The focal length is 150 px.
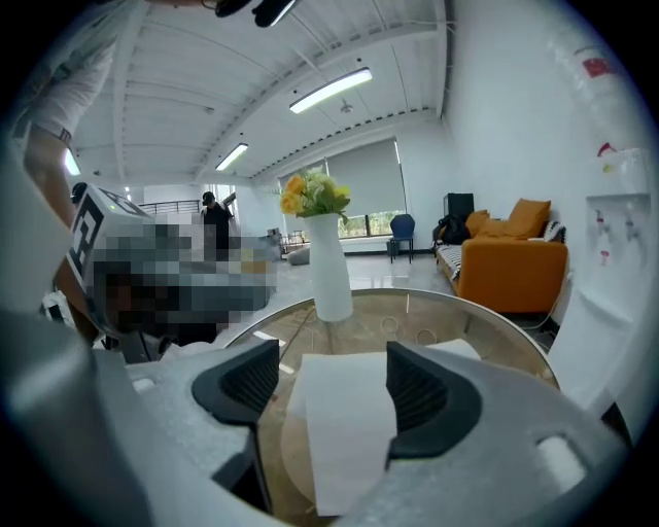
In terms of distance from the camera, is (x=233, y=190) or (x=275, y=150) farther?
(x=233, y=190)

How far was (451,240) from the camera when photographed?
4.736 ft

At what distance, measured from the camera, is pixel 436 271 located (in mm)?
1860

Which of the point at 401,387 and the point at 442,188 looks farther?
the point at 442,188

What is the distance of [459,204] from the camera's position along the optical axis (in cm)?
187.4

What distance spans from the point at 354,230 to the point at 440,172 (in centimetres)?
226.3

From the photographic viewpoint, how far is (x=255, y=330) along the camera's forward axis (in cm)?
35.6

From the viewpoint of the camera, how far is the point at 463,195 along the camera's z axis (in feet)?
5.944

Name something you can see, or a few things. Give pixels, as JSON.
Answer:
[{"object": "orange sofa", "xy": [510, 269]}, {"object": "paper", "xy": [345, 433]}]

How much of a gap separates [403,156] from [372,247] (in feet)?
6.818

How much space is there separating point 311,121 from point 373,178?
69.75 inches

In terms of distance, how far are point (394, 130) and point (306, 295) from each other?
3.636 meters

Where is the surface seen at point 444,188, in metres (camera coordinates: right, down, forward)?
(2.153, -1.421, 2.392)

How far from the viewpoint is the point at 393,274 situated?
2.047 m

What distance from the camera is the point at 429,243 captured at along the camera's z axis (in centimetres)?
280.1

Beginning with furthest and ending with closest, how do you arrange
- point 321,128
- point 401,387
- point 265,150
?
point 265,150
point 321,128
point 401,387

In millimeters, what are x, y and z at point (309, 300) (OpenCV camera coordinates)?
(-68, 117, 489)

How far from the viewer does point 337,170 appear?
348.7 cm
